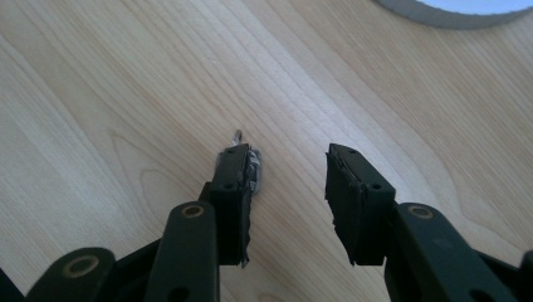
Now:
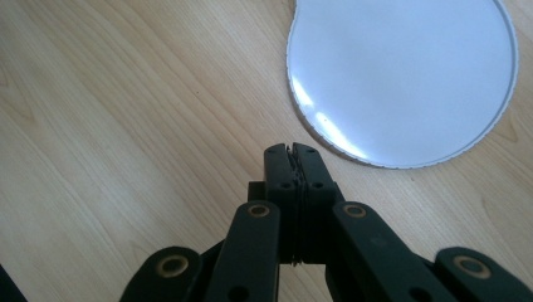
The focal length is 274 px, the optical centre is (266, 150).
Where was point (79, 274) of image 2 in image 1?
[34, 177]
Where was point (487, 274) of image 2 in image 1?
on the gripper
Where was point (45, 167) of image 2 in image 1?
out of view
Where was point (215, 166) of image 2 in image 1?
[228, 26]
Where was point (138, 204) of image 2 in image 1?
[120, 78]
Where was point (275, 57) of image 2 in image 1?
out of view
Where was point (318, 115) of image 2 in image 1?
out of view
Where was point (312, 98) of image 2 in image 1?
out of view
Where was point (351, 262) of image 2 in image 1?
on the gripper
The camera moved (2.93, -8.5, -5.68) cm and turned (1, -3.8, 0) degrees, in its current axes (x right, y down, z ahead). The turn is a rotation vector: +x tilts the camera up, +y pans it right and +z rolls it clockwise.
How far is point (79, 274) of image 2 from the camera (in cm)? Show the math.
In image 1: (34, 177)
Lens distortion: small
With the camera's turn undone = (34, 177) rotated by (-1, 3.8, 0) degrees = (63, 180)
Shift in y = 180 - 274 = -94 px
Pixels from centre = 180 - 150 = 30 px
Depth = (focal length · move down - pixels from centre · move ahead) / shift = (274 · (-8.5) - 30 · (-5.68)) / (-94) = (-2329 - (-170.4)) / (-94) = -2158.6 / (-94) = 23.0 cm
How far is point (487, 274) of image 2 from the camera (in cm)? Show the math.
In image 1: it moves with the camera, so can't triangulate
Depth by eye ≈ 5.1 cm
